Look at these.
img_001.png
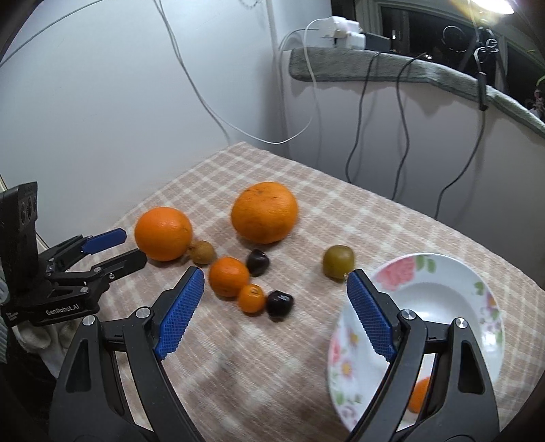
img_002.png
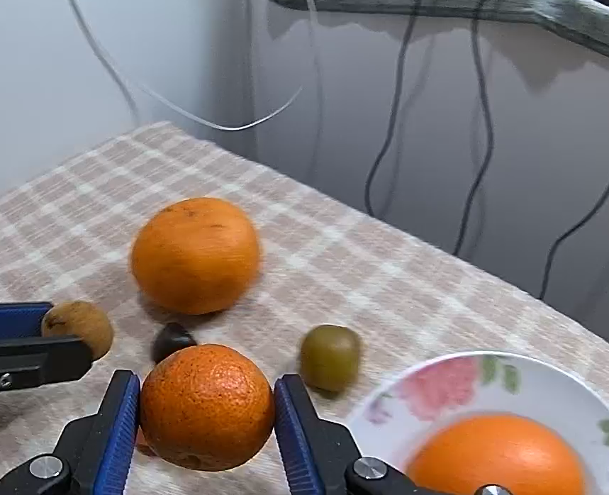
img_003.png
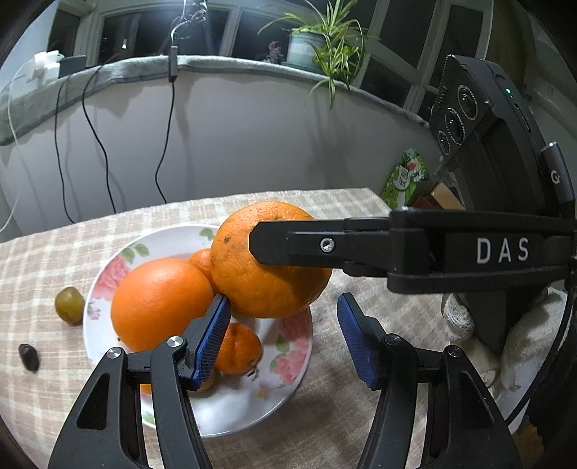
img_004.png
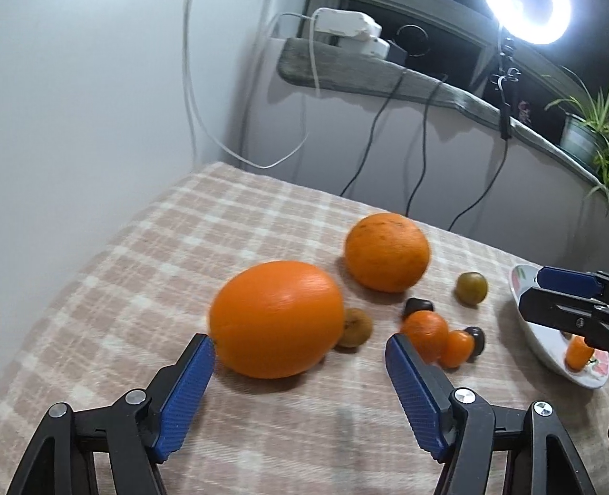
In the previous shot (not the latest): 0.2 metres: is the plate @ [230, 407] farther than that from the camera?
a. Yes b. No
b.
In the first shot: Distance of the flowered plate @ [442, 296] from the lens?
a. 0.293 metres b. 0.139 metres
b.
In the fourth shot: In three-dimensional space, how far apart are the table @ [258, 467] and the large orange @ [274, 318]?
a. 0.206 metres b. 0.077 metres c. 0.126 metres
b.
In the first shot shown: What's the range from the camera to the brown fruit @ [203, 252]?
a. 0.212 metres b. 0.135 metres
a.
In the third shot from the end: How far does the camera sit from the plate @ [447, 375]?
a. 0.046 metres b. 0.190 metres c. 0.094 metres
b.
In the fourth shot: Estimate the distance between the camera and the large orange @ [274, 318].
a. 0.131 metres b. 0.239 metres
a.
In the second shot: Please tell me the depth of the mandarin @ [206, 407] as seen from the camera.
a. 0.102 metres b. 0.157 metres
a.
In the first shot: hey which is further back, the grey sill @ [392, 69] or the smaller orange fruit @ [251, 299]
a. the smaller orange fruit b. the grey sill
b.
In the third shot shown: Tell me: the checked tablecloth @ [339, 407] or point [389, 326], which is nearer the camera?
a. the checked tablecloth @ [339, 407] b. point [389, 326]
a.
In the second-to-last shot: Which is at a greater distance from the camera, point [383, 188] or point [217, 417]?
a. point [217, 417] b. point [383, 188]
b.
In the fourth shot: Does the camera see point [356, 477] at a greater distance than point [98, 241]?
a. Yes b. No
b.
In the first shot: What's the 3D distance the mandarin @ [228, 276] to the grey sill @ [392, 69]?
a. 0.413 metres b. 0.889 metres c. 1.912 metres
a.
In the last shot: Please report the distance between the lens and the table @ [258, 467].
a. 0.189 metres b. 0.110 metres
b.
